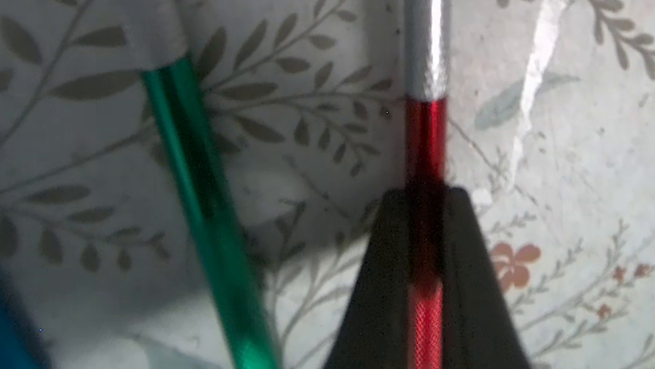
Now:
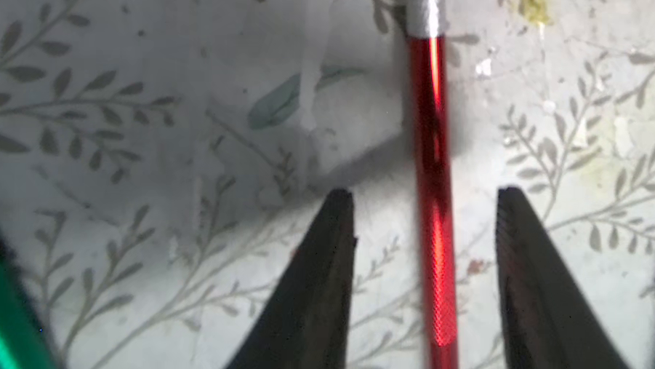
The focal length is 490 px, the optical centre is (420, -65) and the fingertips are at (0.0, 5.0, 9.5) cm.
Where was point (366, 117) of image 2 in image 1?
[573, 123]
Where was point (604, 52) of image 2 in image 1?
out of view
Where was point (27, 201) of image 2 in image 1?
[274, 190]
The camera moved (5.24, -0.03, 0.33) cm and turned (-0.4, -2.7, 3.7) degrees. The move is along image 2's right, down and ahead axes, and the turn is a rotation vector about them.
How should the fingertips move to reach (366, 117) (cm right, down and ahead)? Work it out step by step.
Same point in image 1: (573, 123)
Lens distortion: small
With the camera's turn undone = (573, 123) rotated by (0.4, 2.7, -3.7) degrees = (610, 111)
Parallax in x = 610 - 366 = 244 px
Pixels from centre = 610 - 420 = 190 px
Depth = (focal length * move right - pixels from centre * move ahead) / parallax = (490 * 5.24 - 190 * 0.33) / 244 = (2567.6 - 62.7) / 244 = 2504.9 / 244 = 10.3 cm
Right of the camera: about -1.1 cm
Down from the camera: about 3.6 cm
From the fingertips = (right, down, depth) - fingertips = (-1.1, 3.6, 10.3) - (0.0, 5.0, 9.5) = (-1.1, -1.4, 0.8) cm
Is that point where the fingertips would close? maybe
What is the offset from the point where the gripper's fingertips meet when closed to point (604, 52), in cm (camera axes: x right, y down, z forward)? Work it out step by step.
Same point in image 1: out of view, so can't triangulate
Depth: about 11.4 cm
Right of the camera = (x - centre x) * depth / focal length = (604 - 420) * 11.4 / 490 = 4.3 cm
Down from the camera = (y - centre y) * depth / focal length = (52 - (-65)) * 11.4 / 490 = 2.7 cm
From the fingertips = (right, down, depth) - fingertips = (4.3, 2.7, 11.4) - (0.0, 5.0, 9.5) = (4.3, -2.3, 1.9) cm
Is that point where the fingertips would close? no
